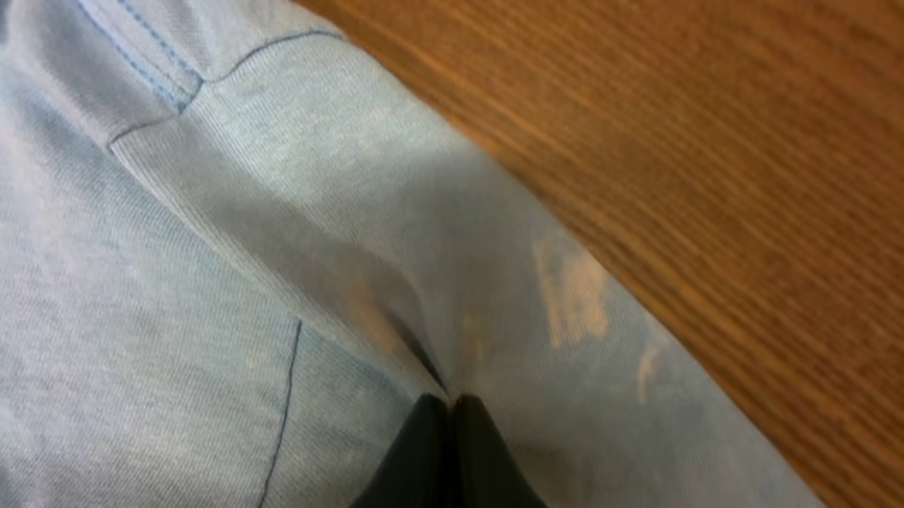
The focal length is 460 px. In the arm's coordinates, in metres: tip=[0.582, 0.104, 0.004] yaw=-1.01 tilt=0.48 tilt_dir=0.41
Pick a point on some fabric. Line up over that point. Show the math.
Fabric: at (284, 263)
Going straight down, the gripper lands at: (444, 410)
Offset right in the image ≈ -0.036 m
Offset up in the image ≈ 0.032 m
Image right, in the arm's axes = (cos(yaw), sin(yaw)) = (cos(-1.01), sin(-1.01)) = (0.532, -0.847)
Image up, in the arm's axes = (-sin(yaw), cos(yaw)) = (0.847, 0.532)
Move = offset right * image right + offset up * image up = -0.036 * (0.532, -0.847) + 0.032 * (0.847, 0.532) = (0.008, 0.048) m
Goal = tip + move = (0.582, 0.104) + (0.008, 0.048) = (0.590, 0.152) m
Length of the move = sqrt(0.008^2 + 0.048^2) = 0.049 m
Already lined up (within 0.02 m)? 0.049 >= 0.02, so no
